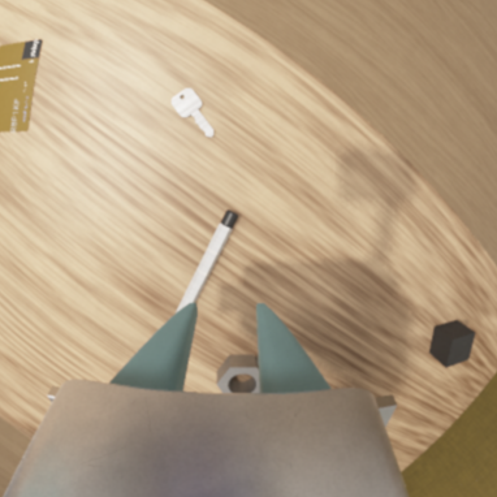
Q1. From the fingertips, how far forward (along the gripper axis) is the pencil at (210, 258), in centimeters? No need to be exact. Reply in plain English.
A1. Looking down the gripper's axis, the fingertips are behind the pencil at (210, 258) by 8 cm.

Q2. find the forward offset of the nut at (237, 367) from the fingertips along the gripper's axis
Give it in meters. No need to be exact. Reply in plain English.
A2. The approach depth from the fingertips to the nut at (237, 367) is about 0.05 m.

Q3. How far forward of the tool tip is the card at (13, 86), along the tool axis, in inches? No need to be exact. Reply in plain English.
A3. The remaining forward travel before the fingers are even with the card at (13, 86) is 4 in.

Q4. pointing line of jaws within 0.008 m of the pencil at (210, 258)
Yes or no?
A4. no

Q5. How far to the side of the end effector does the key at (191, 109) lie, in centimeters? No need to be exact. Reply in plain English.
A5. The lateral move that lines the hand up with the key at (191, 109) is 3 cm left.

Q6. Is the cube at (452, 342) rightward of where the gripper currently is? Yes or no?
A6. yes

